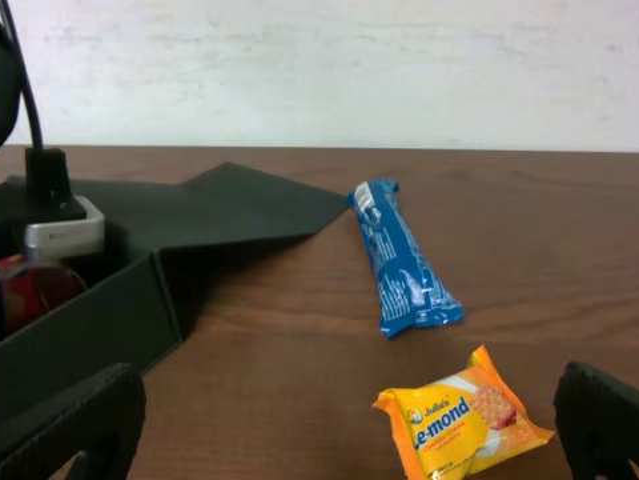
Prompt: After a left-right mirror of this image, would the yellow snack pack sit in the left or right half?
Response: left

Prompt: Is the right half of the image free of the packet @ column 417, row 300?
Response: no

Prompt: Which way, right or left, should the packet @ column 417, row 300 be pushed, as seen from the camera, to bring it to the middle of the picture?
Response: left

